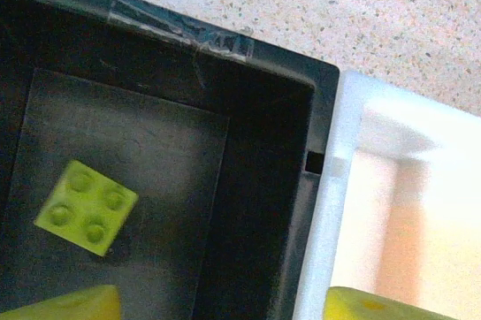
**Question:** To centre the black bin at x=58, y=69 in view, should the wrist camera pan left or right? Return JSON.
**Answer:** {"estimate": "left"}

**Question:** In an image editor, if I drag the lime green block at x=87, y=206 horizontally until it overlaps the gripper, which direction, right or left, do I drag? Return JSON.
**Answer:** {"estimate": "right"}

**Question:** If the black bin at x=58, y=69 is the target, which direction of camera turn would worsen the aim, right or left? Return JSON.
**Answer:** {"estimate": "right"}

